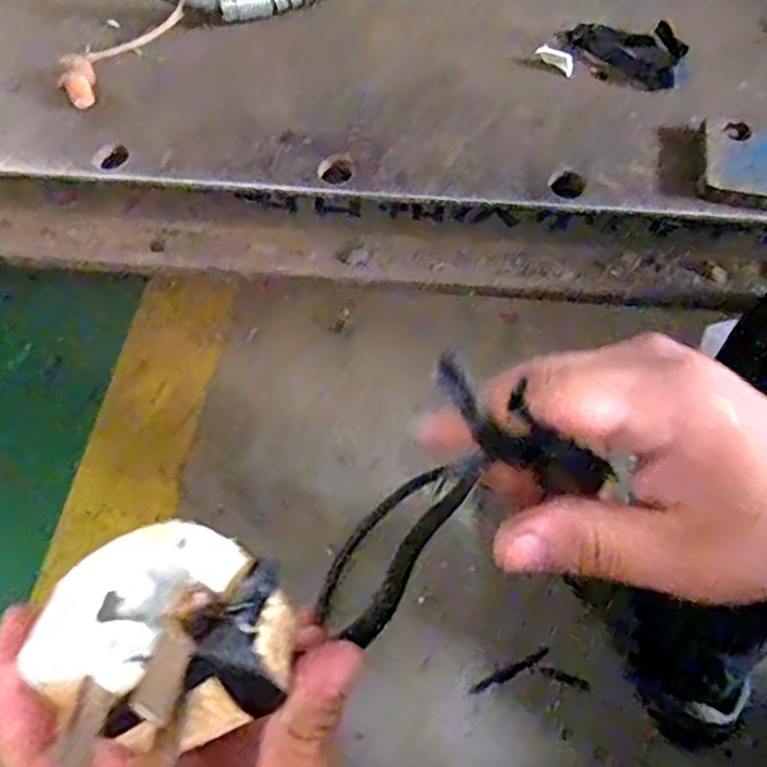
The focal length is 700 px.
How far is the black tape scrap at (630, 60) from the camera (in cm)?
51.9
